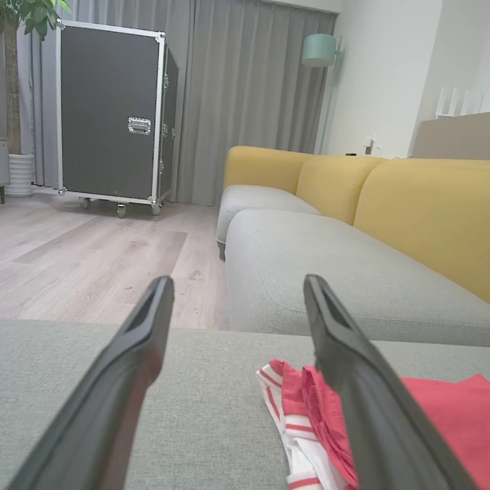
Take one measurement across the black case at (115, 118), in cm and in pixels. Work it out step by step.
True size ≈ 116.9 cm
Edge pixels: (114, 202), (117, 26)
Apparent size = √((117 − 114)² + (202 − 26)²) = 176 px
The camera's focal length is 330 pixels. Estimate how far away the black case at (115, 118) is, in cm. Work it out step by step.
Distance = focal length × true size / apparent size = 330 × 116.9 / 176 = 219.2 cm
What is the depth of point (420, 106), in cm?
170.9
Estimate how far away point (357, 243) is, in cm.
106.5
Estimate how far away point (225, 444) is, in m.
0.250
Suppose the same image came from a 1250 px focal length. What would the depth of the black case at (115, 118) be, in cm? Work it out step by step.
Distance = focal length × true size / apparent size = 1250 × 116.9 / 176 = 830.3 cm
